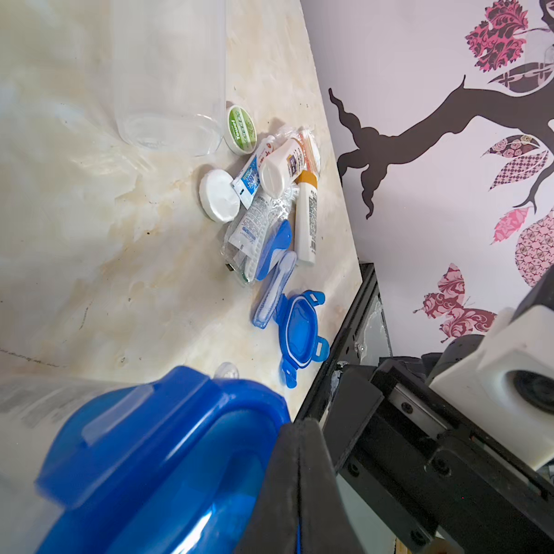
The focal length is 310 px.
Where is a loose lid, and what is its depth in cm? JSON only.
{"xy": [298, 331], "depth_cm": 40.2}
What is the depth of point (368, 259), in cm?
73.5
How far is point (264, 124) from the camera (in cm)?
38.1
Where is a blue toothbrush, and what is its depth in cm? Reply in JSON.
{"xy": [273, 288], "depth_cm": 34.4}
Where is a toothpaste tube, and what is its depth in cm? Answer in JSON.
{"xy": [247, 181], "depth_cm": 31.3}
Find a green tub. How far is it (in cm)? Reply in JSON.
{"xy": [240, 129], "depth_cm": 32.5}
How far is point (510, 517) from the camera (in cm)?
12.8
